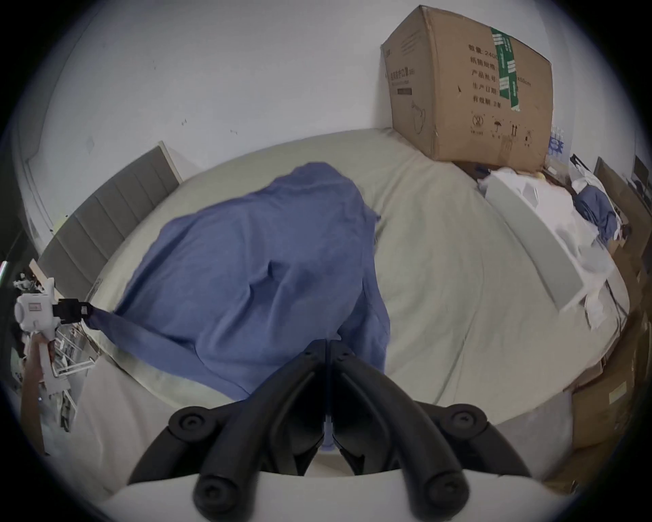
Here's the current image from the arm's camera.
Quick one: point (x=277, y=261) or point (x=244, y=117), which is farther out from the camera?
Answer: Point (x=244, y=117)
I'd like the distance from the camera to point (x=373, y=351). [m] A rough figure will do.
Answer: 0.17 metres
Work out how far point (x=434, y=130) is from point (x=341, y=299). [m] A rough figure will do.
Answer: 0.56 metres
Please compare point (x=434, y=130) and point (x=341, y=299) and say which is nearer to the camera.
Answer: Point (x=341, y=299)
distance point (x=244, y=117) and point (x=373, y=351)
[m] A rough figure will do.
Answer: 1.28 metres
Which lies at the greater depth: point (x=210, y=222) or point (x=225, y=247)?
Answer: Point (x=210, y=222)
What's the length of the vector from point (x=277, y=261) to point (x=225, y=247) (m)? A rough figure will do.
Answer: 0.14 metres
